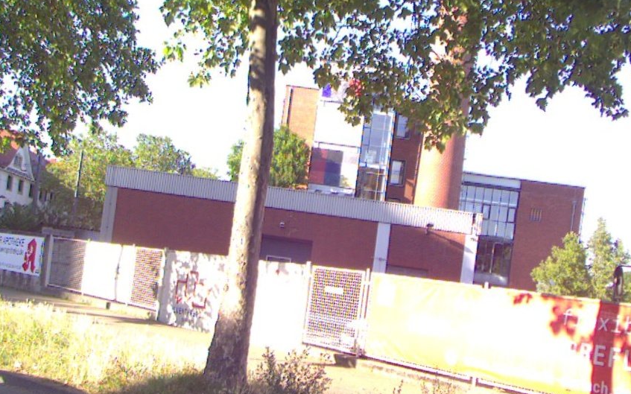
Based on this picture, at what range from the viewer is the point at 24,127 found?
19.8 metres

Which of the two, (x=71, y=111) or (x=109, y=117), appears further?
(x=71, y=111)

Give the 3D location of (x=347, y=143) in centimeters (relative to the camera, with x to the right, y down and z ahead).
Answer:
(232, -372, 5526)

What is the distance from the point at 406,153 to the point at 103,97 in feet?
150

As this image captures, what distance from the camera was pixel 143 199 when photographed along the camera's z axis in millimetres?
29751

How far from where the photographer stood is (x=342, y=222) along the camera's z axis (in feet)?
97.2

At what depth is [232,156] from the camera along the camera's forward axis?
55961 mm

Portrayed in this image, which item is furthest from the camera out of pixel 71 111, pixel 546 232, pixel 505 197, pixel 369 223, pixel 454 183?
pixel 505 197

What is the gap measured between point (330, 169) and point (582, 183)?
24342 mm

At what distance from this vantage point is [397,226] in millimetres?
29610

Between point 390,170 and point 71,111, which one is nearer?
point 71,111

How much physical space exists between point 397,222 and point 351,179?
25406 millimetres

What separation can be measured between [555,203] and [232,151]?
27823 mm

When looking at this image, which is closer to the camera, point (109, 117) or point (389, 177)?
point (109, 117)

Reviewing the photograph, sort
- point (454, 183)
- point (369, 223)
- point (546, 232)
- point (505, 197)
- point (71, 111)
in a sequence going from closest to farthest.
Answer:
point (71, 111), point (369, 223), point (454, 183), point (546, 232), point (505, 197)

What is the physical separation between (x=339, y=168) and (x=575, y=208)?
22.0 meters

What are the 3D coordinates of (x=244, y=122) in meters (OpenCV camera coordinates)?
(-0.78, -0.78, 8.23)

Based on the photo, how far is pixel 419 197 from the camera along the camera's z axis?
55843 mm

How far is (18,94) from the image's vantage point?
818 inches

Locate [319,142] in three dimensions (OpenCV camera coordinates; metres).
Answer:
(0.33, -3.82, 55.30)

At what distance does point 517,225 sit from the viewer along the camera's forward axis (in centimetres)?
6324

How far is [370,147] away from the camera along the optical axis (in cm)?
6413

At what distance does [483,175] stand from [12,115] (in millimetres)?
48260
